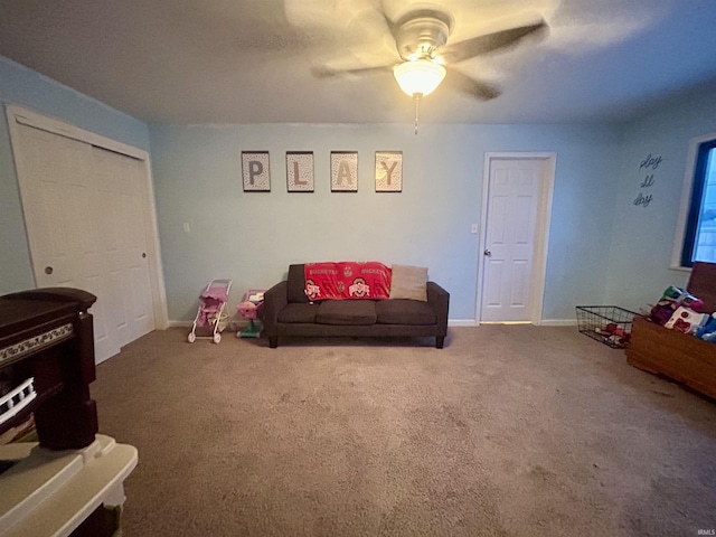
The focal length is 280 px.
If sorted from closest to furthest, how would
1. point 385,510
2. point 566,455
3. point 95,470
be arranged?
point 95,470 → point 385,510 → point 566,455

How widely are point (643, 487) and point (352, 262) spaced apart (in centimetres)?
279

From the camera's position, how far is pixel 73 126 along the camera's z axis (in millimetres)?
2441

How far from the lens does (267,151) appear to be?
3.40 m

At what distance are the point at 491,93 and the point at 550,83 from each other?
0.62 m

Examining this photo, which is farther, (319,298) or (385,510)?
(319,298)

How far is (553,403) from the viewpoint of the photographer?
2.08m

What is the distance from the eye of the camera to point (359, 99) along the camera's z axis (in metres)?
2.65

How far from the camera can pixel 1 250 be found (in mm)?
1969

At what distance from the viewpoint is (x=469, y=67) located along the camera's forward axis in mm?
2084

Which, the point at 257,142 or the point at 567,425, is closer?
the point at 567,425

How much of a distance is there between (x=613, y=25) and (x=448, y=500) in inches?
110

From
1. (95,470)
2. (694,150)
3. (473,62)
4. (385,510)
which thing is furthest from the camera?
(694,150)

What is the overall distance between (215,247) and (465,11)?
10.9 ft

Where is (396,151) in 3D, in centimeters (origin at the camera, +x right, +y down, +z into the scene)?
(47, -141, 340)

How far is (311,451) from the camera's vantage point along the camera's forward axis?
1.65m

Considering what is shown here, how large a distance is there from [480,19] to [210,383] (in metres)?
3.15

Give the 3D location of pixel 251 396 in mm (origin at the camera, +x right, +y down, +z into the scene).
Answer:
(-823, 987, 2164)

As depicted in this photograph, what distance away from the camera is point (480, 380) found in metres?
2.37

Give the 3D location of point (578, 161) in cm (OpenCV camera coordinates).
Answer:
(265, -128, 337)

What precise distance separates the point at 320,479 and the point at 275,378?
108 cm

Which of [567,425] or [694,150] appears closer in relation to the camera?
[567,425]

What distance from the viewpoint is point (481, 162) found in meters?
3.40
